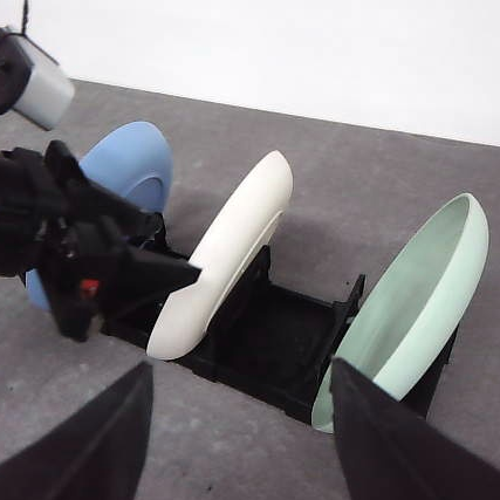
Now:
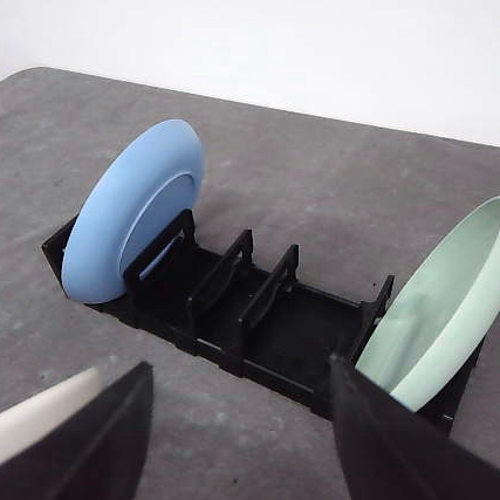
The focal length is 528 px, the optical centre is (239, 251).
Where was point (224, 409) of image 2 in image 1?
[197, 415]
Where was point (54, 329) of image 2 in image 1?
[23, 338]
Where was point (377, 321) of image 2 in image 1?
[350, 320]
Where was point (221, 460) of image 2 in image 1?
[195, 467]
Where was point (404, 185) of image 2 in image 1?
[376, 183]
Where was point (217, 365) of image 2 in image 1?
[190, 370]
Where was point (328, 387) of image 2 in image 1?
[302, 388]
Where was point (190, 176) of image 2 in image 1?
[158, 179]
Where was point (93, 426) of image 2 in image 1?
on the gripper
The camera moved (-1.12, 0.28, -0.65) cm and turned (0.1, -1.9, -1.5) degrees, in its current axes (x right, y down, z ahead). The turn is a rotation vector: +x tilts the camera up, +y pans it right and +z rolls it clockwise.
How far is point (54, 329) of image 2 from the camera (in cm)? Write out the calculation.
In image 1: (23, 338)
Lens distortion: small
Corrected for the turn = (23, 338) rotated by (-0.1, 1.9, 1.5) degrees = (41, 332)
Shift in x = 41 - 54 = -13 px
Pixels from centre = 41 - 239 = -198 px
Depth = (focal length × move right - pixels from centre × move ahead) / shift = (528 × (-1.12) - (-198) × (-0.65)) / (-13) = (-591.36 - 128.7) / (-13) = -720.06 / (-13) = 55.4 cm
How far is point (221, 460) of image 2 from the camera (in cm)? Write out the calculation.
In image 1: (195, 467)
Lens distortion: small
Corrected for the turn = (195, 467) rotated by (-0.1, 1.9, 1.5) degrees = (207, 467)
Shift in x = 207 - 221 = -14 px
Pixels from centre = 207 - 239 = -32 px
Depth = (focal length × move right - pixels from centre × move ahead) / shift = (528 × (-1.12) - (-32) × (-0.65)) / (-14) = (-591.36 - 20.8) / (-14) = -612.16 / (-14) = 43.7 cm
